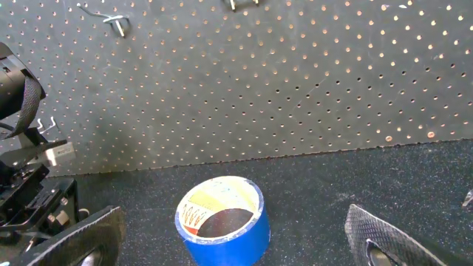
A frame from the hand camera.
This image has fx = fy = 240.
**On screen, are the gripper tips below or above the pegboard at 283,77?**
In the image, the gripper tips are below the pegboard at 283,77.

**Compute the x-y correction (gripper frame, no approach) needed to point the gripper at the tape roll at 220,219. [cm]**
The gripper should go 2.0 cm to the left and 15.0 cm down.

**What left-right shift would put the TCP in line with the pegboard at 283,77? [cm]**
Should be 5.8 cm to the right.

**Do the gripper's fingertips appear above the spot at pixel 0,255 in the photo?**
Yes.

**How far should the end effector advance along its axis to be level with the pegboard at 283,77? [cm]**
24.4 cm in the pointing direction.

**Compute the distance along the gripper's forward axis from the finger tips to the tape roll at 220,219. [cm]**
13.3 cm along the approach axis.

